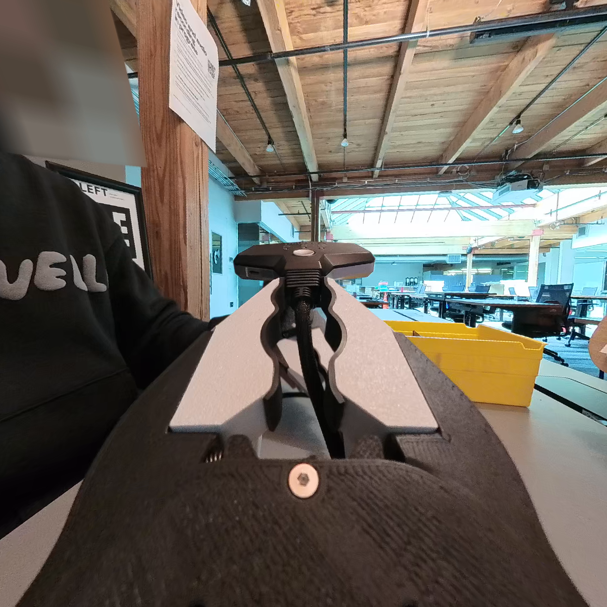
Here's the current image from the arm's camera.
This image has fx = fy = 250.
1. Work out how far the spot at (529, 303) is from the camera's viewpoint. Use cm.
The distance between the lens and the spot at (529, 303) is 288 centimetres.
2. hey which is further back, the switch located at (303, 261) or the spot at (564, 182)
Comparing how far the switch located at (303, 261) and the spot at (564, 182) are from the camera, the farther is the spot at (564, 182).
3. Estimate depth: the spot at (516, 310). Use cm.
Along the camera's viewing axis, the spot at (516, 310) is 306 centimetres out.
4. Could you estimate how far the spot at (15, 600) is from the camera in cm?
The depth of the spot at (15, 600) is 14 centimetres.
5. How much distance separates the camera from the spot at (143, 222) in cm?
The distance from the camera to the spot at (143, 222) is 82 centimetres.
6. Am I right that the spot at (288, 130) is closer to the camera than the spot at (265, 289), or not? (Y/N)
N
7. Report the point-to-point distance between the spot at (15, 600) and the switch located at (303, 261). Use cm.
As the crow flies, the spot at (15, 600) to the switch located at (303, 261) is 25 centimetres.
